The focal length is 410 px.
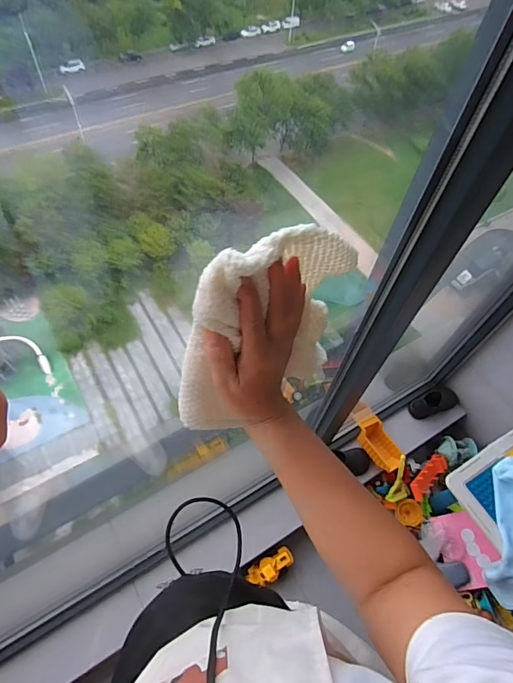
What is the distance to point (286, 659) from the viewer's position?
0.272m

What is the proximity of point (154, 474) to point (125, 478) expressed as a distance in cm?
8.8

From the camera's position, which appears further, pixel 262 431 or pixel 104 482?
pixel 104 482

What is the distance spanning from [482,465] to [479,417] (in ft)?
1.198

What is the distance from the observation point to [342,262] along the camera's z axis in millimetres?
393

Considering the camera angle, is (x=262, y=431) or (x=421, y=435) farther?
(x=421, y=435)

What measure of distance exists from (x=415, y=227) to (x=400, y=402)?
1.097m

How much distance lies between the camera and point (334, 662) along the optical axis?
0.273 metres

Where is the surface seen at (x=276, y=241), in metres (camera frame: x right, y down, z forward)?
(0.016, -0.079, 0.326)

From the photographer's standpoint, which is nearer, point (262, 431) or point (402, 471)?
point (262, 431)

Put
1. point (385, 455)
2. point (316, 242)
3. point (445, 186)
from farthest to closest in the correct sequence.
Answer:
point (385, 455)
point (445, 186)
point (316, 242)

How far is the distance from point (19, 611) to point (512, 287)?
1590 mm

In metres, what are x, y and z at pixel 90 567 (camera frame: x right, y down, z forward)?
(-0.485, 0.659, 1.205)

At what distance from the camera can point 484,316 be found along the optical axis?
1.236m

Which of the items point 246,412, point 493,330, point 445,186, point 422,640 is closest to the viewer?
point 422,640

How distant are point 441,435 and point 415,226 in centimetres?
116.9

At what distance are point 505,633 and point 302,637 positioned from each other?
135mm

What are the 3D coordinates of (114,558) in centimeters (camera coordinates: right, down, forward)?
(-42.0, 64.4, 122.8)

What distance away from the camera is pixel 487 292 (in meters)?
1.198

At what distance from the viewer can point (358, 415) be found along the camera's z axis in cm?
135.4

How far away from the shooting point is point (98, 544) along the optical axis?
1.234 m

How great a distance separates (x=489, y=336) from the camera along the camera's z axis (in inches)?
49.73

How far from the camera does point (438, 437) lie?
1.456 meters
